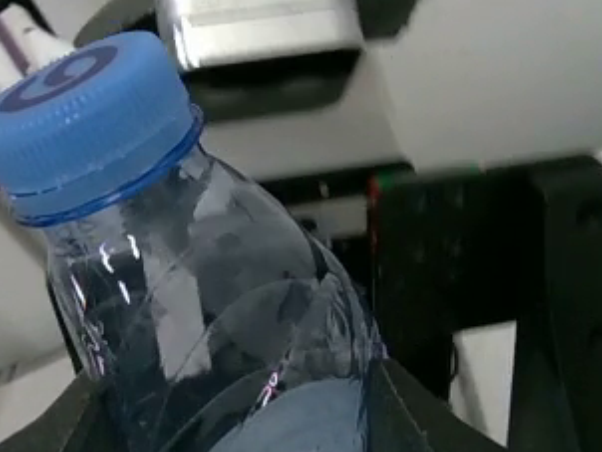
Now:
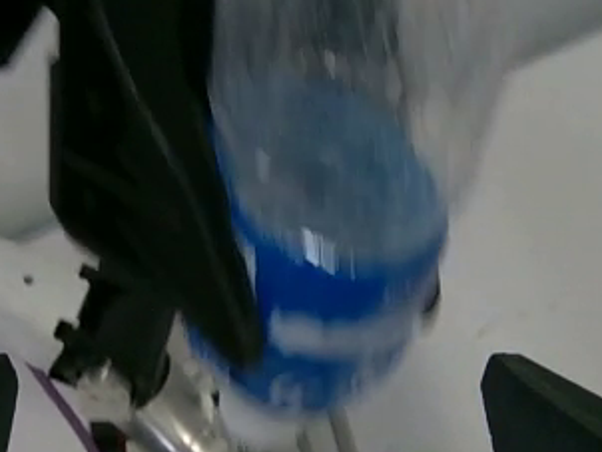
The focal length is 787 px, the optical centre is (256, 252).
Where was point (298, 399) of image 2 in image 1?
moved
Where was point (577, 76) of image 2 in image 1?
out of view
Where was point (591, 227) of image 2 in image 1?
out of view
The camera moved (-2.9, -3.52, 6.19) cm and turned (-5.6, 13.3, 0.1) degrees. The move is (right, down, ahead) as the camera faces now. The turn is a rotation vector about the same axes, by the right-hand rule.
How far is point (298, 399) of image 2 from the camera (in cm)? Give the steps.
Same point in image 1: it moved, so can't triangulate
Estimated depth ≈ 19.6 cm
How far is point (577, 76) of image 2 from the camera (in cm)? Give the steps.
Same point in image 1: out of view, so can't triangulate
Estimated depth ≈ 71.0 cm
